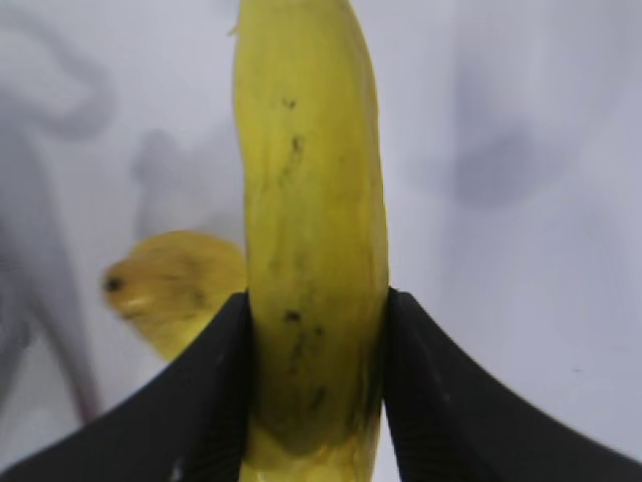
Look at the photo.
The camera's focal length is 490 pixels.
Please identify which of the surface at x=379, y=366 and the surface at x=156, y=207 is nearest the camera.
the surface at x=379, y=366
How far is the surface at x=174, y=198 from where the picture was taken? A rough figure will do.
30 cm
What's the camera's distance to the surface at x=144, y=140? A rough figure will do.
30 cm
